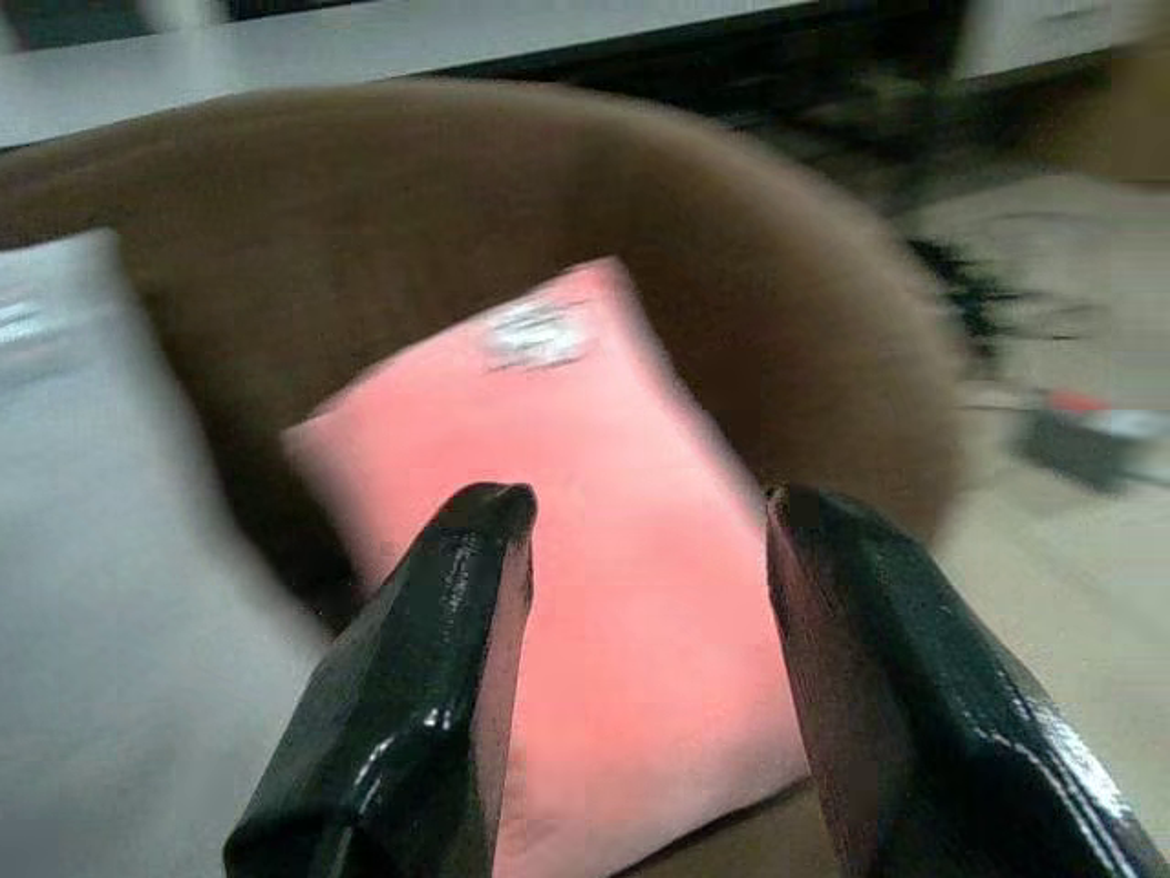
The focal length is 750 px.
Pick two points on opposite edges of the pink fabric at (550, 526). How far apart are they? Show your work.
Real size ~ 36.3 cm
Opposite edges: (454, 328), (695, 825)
Size in pixels = sqrt((695 - 454)**2 + (825 - 328)**2) = 552 px
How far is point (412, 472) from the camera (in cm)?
49.6
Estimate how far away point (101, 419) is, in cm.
38.7
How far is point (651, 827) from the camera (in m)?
0.386
